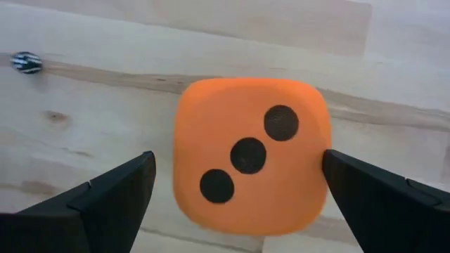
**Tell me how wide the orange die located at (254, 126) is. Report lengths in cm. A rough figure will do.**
about 7 cm

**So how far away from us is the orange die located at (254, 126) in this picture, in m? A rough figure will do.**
about 0.11 m

